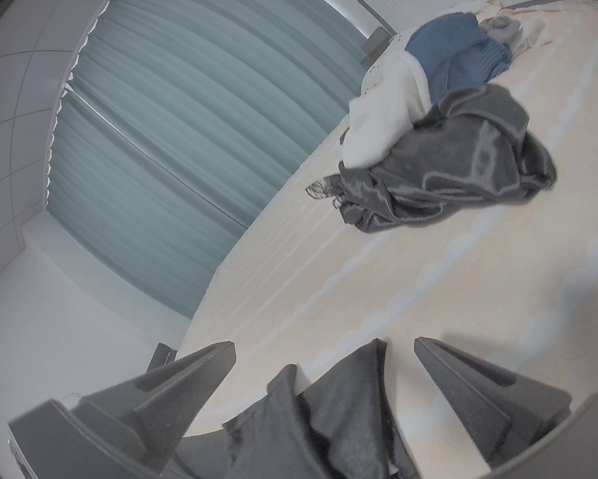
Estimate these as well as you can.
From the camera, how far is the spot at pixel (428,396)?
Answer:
About 7.7 centimetres
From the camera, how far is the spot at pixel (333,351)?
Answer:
About 15.6 centimetres
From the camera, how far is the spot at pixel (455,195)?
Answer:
About 12.0 centimetres
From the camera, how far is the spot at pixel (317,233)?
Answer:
About 32.6 centimetres
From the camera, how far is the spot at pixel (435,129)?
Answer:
About 14.0 centimetres
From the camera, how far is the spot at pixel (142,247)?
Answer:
About 171.7 centimetres
